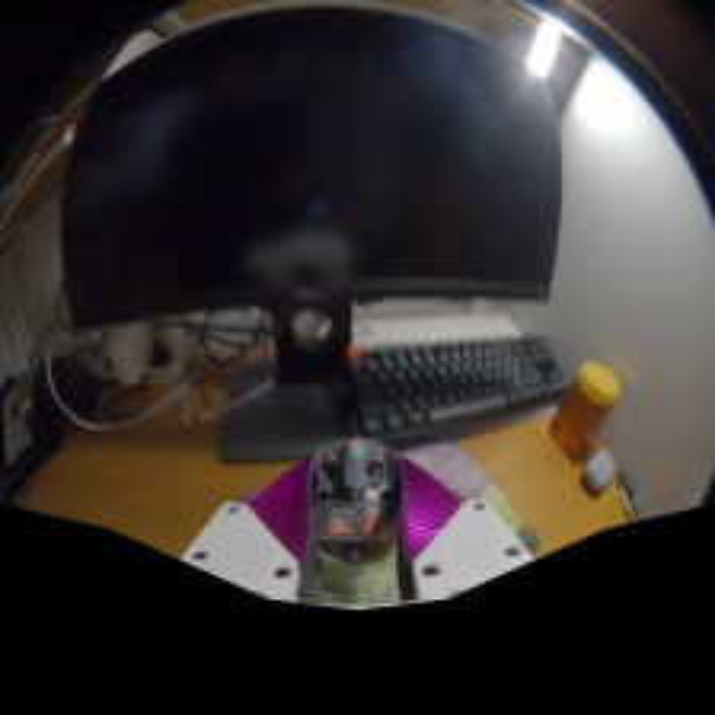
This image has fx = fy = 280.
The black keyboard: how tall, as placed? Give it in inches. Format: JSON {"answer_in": 2.9}
